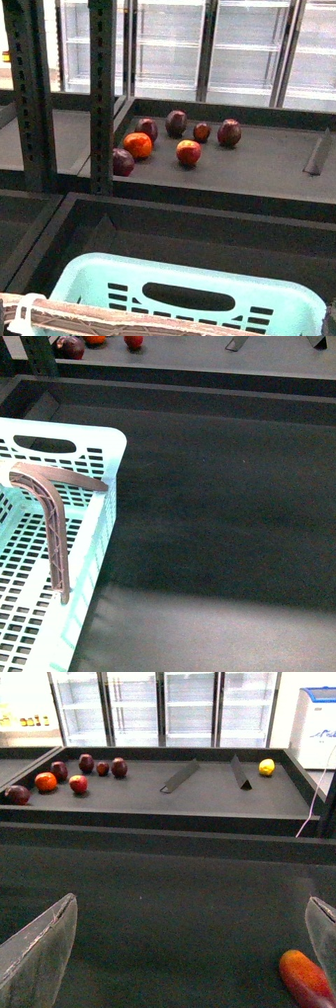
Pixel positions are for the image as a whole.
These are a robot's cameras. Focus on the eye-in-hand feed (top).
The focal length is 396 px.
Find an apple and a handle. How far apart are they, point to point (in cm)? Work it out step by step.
Apple: pixel (188, 151), depth ≈ 116.8 cm
Handle: pixel (175, 329), depth ≈ 23.4 cm
Difference across the image ≈ 31.4 cm
Depth difference = 116.8 − 23.4 = 93.4 cm
Total distance = √(difference across the image² + depth difference²) = √(31.4² + 93.4²) = 98.5 cm
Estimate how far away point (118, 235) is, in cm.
86.2
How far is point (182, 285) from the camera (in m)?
0.456
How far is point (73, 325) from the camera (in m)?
0.246
